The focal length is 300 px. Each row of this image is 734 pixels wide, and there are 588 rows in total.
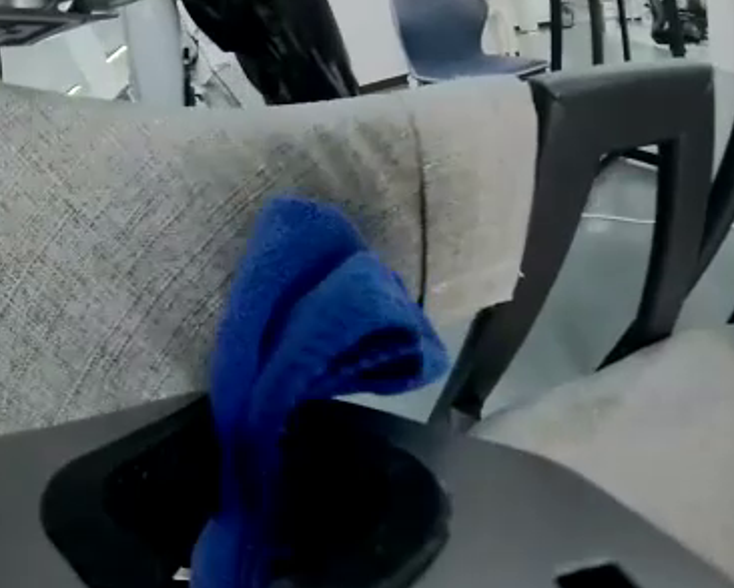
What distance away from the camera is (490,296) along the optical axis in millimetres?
160

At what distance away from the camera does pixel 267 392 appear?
0.305 feet

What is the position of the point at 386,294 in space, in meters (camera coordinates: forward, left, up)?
(0.101, -0.006, 0.000)

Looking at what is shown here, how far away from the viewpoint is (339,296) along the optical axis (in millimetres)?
97

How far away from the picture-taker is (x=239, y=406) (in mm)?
92

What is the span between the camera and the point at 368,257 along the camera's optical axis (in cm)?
10.0

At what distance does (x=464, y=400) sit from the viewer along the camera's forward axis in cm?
26.5

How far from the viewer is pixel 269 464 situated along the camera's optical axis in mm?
97

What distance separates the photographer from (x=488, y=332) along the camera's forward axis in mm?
196

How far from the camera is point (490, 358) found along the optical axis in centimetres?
21.8
